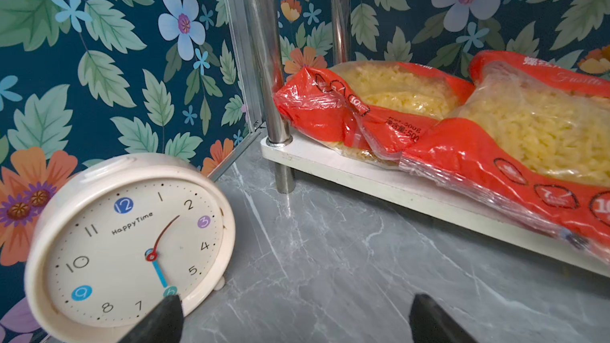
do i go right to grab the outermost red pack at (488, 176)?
yes

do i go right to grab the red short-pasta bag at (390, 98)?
yes

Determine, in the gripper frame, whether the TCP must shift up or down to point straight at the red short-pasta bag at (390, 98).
up

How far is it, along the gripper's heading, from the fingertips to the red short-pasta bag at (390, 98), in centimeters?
18.7 cm

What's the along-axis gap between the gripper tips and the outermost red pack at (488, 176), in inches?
3.1 in

